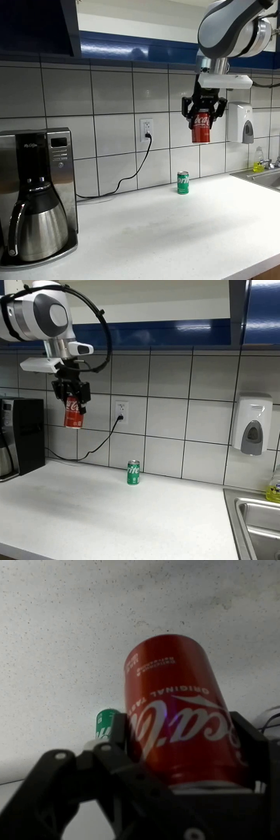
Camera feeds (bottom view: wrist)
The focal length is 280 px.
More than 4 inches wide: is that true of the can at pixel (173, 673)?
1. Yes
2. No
2
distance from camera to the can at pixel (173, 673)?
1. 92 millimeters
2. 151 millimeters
2
